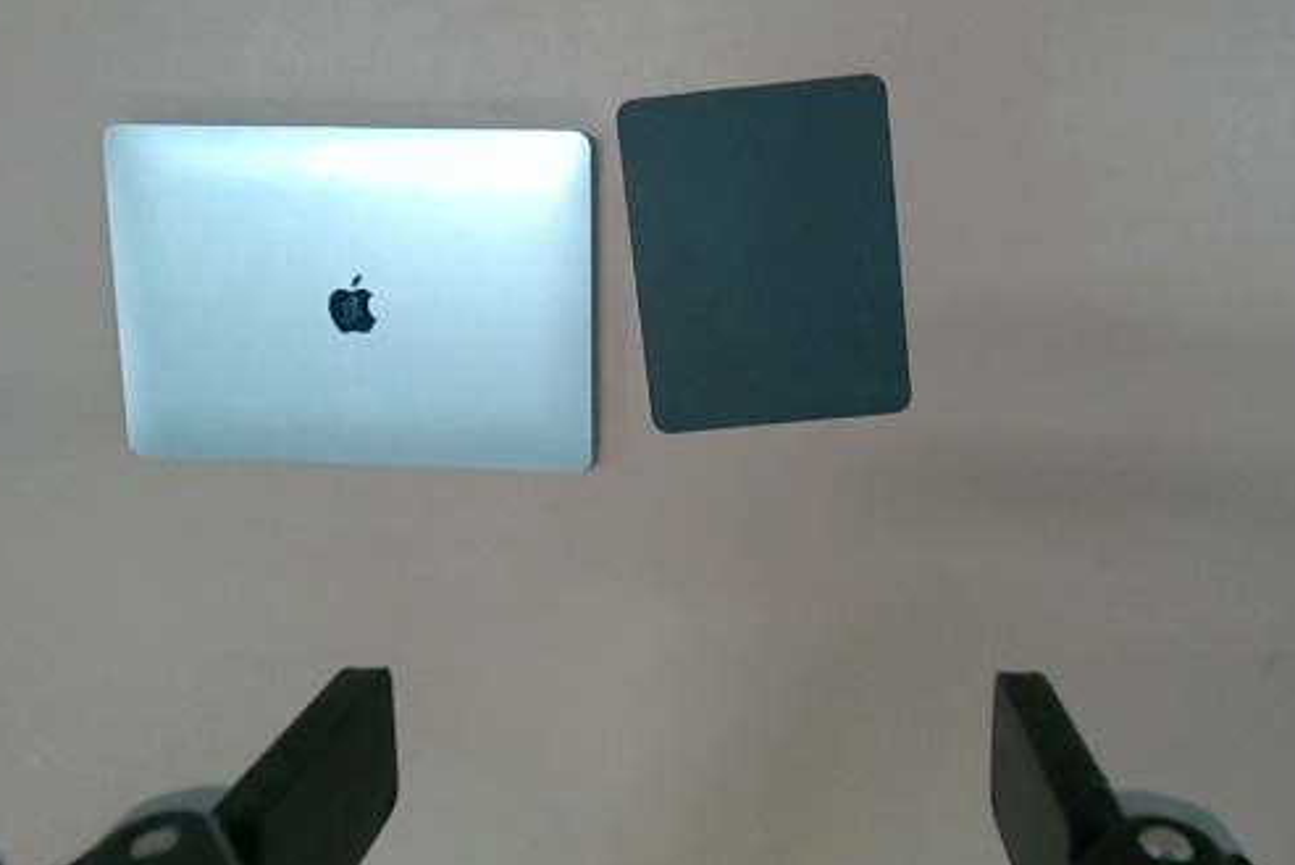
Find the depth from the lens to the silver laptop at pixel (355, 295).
~62.8 cm.
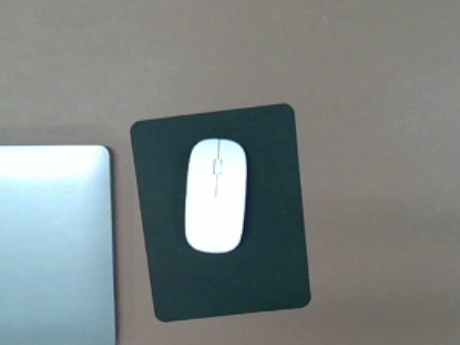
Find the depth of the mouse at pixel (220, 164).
~58.0 cm.
